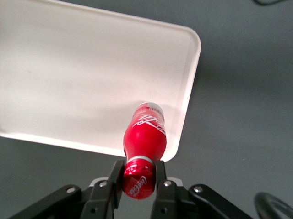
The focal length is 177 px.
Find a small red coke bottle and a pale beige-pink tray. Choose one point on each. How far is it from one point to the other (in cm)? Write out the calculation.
Small red coke bottle: pixel (144, 138), depth ≈ 17.0 cm
Pale beige-pink tray: pixel (69, 77), depth ≈ 32.5 cm
Difference in the image plane ≈ 16.9 cm
Depth difference = 32.5 − 17.0 = 15.5 cm
Total distance = √(difference in the image plane² + depth difference²) = √(16.9² + 15.5²) = 22.9 cm
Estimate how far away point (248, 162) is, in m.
0.38
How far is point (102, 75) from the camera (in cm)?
32.6
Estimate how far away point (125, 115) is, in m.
0.34
